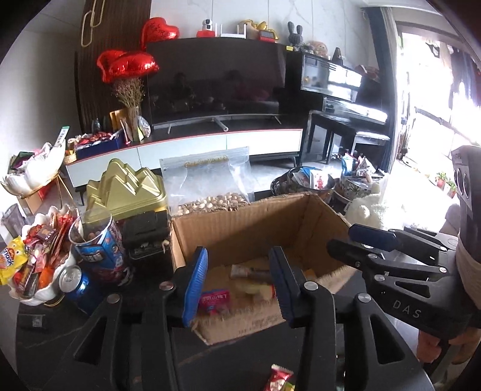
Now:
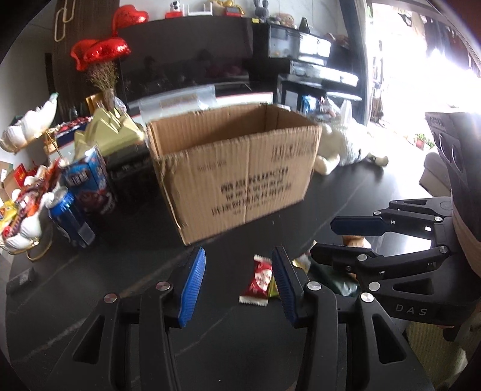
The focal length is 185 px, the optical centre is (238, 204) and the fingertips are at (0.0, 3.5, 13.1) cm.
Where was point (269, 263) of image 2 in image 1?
[283, 372]
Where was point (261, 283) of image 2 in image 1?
[274, 389]
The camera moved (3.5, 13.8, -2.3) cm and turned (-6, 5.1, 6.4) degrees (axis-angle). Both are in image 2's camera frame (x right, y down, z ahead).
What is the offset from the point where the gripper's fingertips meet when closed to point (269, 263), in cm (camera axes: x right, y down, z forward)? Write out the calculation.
Match in image 1: (283, 372)
Lens distortion: too large to triangulate
Depth by eye ≈ 23.1 cm
Right of the camera ≈ 4.1 cm
Down from the camera ≈ 7.7 cm
Offset = (right, down, depth) − fingertips = (4.1, 7.7, 23.1) − (0.0, 3.5, 13.1) = (4.1, 4.2, 10.0) cm
Between the fingers? no
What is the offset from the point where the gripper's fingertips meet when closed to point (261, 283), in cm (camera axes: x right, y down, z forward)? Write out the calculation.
Match in image 1: (274, 389)
Lens distortion: too large to triangulate
Depth by eye ≈ 20.7 cm
Right of the camera ≈ 2.8 cm
Down from the camera ≈ 9.4 cm
Offset = (right, down, depth) − fingertips = (2.8, 9.4, 20.7) − (0.0, 3.5, 13.1) = (2.8, 5.9, 7.6) cm
Between the fingers? no
